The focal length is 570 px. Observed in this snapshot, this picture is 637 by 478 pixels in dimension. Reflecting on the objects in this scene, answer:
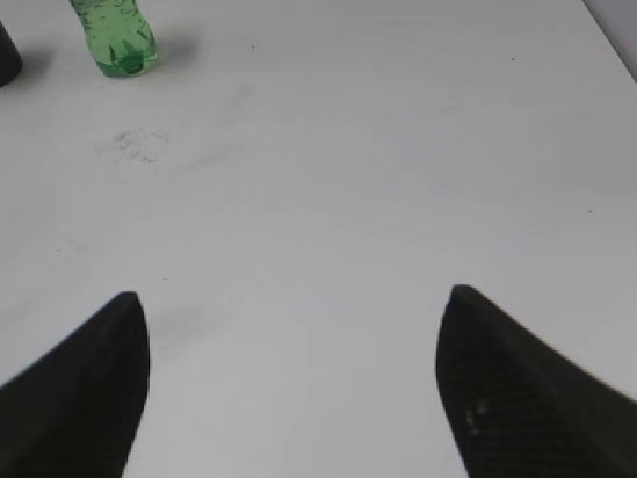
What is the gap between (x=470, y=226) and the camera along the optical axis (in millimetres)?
404

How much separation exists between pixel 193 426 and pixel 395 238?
0.18 meters

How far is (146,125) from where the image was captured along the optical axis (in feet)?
1.61

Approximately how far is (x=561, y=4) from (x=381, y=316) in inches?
14.76

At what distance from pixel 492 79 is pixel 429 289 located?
217mm

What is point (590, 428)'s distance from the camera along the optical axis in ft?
0.24

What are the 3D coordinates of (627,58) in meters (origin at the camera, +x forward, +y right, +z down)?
(0.504, 0.269, -0.158)

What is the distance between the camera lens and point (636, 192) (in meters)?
0.41

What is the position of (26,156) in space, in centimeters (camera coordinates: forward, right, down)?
(48.1, -25.0, -7.1)

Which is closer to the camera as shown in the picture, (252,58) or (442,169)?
(442,169)

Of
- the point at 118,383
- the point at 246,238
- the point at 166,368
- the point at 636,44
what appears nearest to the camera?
the point at 118,383

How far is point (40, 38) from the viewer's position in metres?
0.58

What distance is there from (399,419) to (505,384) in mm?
252

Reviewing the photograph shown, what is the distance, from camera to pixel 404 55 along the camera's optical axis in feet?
1.70

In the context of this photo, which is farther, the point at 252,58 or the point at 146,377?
the point at 252,58

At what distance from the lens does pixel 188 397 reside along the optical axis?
348mm

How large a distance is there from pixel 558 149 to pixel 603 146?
3.3 centimetres

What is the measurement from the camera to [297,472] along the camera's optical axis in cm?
31.9

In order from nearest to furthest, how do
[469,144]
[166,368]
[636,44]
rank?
[166,368] < [469,144] < [636,44]

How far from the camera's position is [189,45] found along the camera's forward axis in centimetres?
55.4

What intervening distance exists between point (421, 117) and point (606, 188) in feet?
0.48

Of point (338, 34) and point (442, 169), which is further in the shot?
point (338, 34)

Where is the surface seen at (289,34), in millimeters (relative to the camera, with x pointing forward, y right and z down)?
(552, -28, -201)
